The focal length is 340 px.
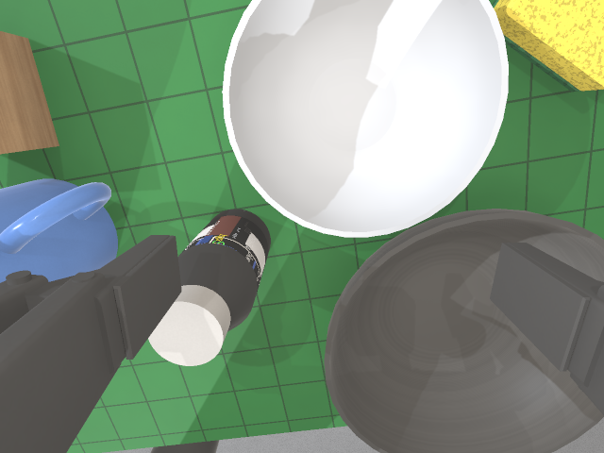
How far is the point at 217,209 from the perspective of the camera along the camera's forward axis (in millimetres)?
221

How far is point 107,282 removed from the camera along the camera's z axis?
8.1 cm

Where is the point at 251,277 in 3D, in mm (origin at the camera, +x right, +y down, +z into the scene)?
(-24, 25, 160)

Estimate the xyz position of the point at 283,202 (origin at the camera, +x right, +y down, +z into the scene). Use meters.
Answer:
(-0.010, -0.013, 0.177)

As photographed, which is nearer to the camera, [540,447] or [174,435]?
[540,447]

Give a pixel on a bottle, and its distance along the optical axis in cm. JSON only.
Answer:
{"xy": [213, 288], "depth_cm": 14.1}

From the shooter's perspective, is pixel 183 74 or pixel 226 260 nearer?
pixel 226 260

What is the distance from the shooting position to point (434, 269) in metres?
0.227

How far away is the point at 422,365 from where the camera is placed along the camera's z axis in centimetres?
25.0

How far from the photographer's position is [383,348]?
0.244 meters

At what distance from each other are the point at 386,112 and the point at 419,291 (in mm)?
122

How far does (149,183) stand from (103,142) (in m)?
0.036

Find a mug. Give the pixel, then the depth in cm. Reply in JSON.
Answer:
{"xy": [62, 240], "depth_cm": 18.2}

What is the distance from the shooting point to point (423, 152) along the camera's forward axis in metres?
0.192

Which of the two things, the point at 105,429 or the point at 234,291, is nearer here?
the point at 234,291

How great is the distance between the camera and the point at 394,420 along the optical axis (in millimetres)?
231

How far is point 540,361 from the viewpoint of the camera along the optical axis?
0.228 metres

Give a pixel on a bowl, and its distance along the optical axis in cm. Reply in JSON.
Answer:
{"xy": [364, 107], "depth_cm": 19.5}

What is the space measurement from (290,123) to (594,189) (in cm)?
19.5

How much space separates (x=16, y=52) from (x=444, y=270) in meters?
0.285
